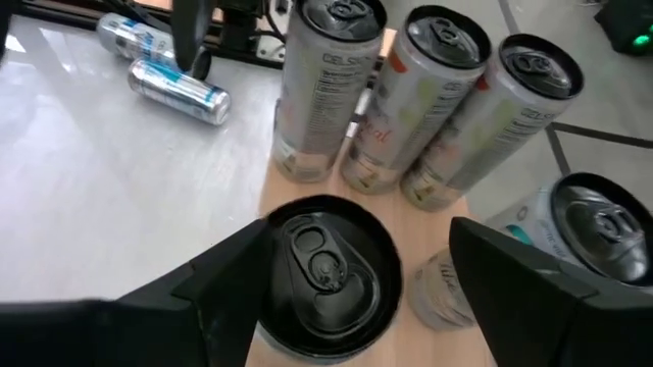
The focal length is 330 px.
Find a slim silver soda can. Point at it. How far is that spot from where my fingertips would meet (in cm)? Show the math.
Where the fingertips would meet: pixel (355, 238), depth ≈ 10.9 cm
Slim silver soda can: pixel (434, 66), depth ≈ 18.4 cm
Ahead = object depth - fingertip depth = 18.4 - 10.9 = 7.5 cm
Right of the fingertips ≈ 5.1 cm
Down from the fingertips ≈ -8.3 cm
Distance = sqrt(ahead^2 + right^2 + down^2) = sqrt(7.5^2 + 5.1^2 + (-8.3)^2) = 12.3 cm
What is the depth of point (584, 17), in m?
2.674
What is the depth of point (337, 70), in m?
0.189
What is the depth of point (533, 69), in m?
0.194
